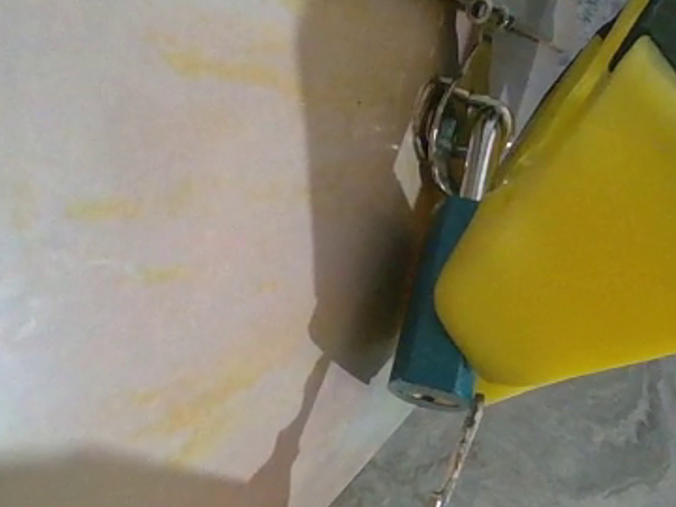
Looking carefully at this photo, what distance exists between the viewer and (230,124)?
0.208 feet

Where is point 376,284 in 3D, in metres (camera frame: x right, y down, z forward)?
(0.005, 0.004, 0.099)

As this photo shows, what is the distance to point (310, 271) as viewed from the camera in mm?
80

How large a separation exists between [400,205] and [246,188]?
0.04 meters

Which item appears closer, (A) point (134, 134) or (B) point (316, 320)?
(A) point (134, 134)

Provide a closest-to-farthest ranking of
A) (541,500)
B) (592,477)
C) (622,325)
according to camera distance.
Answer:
(622,325)
(541,500)
(592,477)

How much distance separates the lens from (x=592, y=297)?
8.0 centimetres

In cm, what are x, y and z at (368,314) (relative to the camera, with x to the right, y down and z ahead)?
(0.4, 0.8, 9.9)

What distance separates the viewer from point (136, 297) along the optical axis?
2.29 inches

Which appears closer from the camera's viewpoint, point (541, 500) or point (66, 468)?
point (66, 468)

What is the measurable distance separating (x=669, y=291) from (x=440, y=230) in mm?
30

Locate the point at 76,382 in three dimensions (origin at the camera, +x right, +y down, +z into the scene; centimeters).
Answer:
(-2.0, 1.0, 5.6)

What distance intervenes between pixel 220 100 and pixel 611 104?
37 millimetres

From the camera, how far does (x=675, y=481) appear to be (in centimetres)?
47.9

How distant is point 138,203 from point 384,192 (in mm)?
48

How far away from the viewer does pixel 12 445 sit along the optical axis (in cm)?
5.2

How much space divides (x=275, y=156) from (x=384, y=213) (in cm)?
3.2

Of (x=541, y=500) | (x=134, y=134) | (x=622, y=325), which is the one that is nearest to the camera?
(x=134, y=134)

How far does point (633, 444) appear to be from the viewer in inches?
18.60

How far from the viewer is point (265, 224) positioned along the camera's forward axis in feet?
0.23

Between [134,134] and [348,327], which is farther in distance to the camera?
[348,327]

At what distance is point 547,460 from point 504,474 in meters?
0.04

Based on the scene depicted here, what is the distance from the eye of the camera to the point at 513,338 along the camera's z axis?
0.09 metres
